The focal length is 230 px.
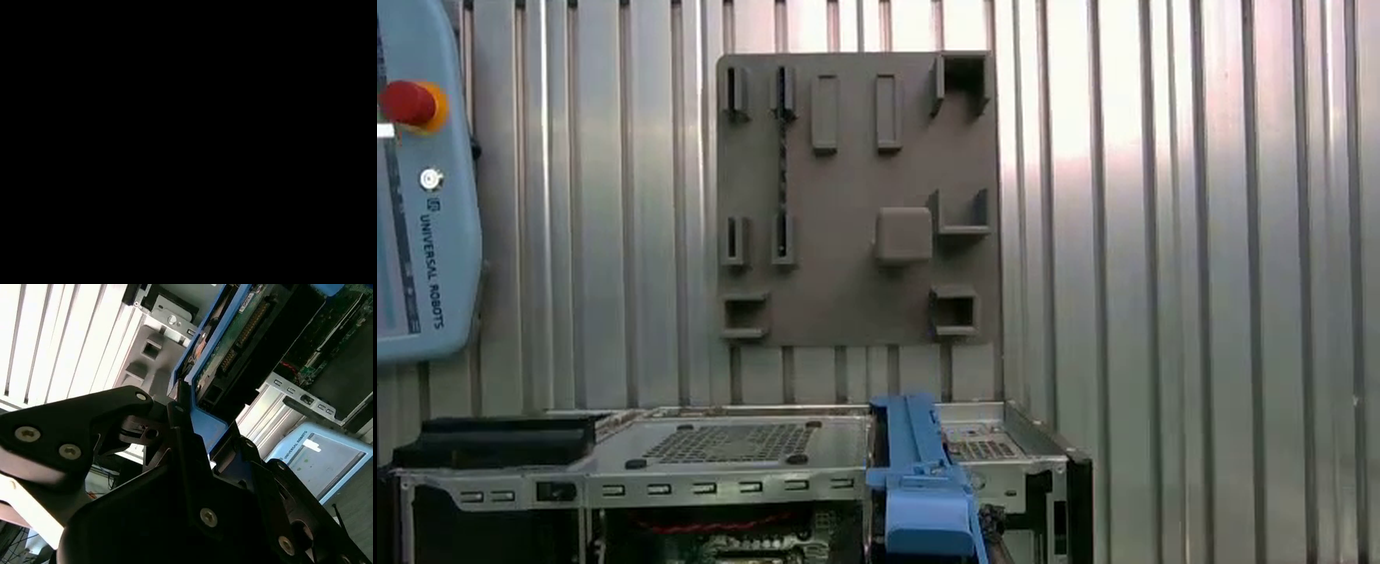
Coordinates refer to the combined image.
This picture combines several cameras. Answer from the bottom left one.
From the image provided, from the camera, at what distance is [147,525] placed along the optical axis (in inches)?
2.44

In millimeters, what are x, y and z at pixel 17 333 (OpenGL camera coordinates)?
(-312, 166, -424)

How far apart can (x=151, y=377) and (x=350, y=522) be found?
2.166 meters

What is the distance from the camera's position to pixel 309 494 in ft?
0.361

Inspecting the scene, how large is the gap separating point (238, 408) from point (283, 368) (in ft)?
0.648

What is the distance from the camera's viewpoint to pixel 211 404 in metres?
0.134

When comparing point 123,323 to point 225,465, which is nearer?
point 225,465

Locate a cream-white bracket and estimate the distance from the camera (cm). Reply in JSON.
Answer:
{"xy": [23, 502], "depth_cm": 6.6}

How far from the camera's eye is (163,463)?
93mm

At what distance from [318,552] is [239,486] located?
0.039 m

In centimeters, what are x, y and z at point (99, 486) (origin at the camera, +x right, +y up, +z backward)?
(-58.4, -43.5, -156.2)

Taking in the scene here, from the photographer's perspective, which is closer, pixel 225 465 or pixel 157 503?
pixel 157 503

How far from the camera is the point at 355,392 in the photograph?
1.096ft

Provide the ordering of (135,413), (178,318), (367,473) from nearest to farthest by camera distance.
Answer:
(135,413), (178,318), (367,473)

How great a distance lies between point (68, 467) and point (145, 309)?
23.4 cm

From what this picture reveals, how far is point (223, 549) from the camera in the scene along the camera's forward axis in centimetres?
6.4

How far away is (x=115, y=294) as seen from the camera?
0.392 meters

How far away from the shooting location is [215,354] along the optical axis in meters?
0.141
